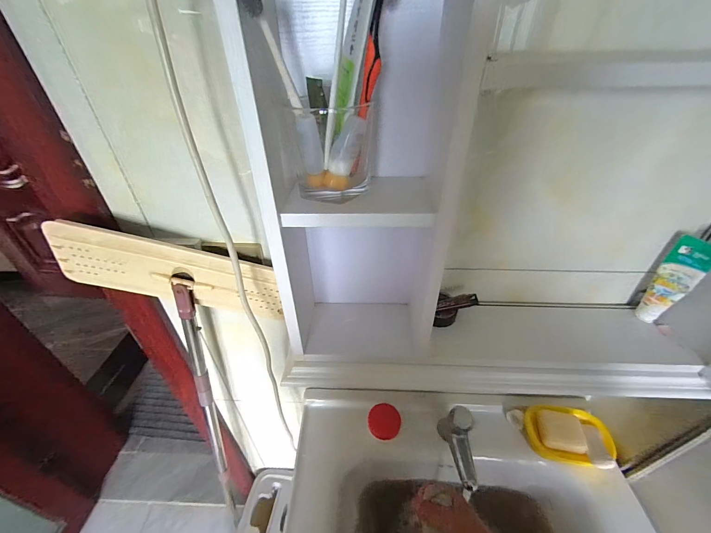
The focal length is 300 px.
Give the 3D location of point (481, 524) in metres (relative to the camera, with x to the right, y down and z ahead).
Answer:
(0.166, 0.339, 0.399)

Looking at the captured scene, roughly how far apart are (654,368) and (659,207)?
0.750ft

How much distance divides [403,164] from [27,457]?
1557 mm

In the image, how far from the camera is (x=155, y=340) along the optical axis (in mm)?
572

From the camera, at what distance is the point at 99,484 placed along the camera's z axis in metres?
1.251

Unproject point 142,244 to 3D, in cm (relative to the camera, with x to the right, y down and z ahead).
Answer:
(-28.1, -2.9, 39.9)

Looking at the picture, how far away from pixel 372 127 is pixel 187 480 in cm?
158.0

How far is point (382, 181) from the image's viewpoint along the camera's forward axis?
35.6 cm

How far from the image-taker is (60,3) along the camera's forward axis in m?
0.289

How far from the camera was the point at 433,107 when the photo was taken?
12.63 inches

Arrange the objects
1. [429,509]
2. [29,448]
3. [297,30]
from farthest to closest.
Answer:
[29,448]
[429,509]
[297,30]

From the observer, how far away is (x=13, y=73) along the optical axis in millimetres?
314

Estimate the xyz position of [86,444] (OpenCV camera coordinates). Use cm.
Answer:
(-112.1, 74.0, 126.4)

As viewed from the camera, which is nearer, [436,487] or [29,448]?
[436,487]

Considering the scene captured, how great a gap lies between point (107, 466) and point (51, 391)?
1.343ft

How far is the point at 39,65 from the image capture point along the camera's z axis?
1.040ft

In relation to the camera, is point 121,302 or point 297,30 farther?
point 121,302

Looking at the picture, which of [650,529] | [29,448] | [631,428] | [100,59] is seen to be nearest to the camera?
[100,59]

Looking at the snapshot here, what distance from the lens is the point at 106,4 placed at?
292 millimetres

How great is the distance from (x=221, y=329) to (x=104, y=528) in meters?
1.271

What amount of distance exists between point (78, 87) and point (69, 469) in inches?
59.35

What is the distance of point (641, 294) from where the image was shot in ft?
1.505

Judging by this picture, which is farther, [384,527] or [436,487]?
[384,527]
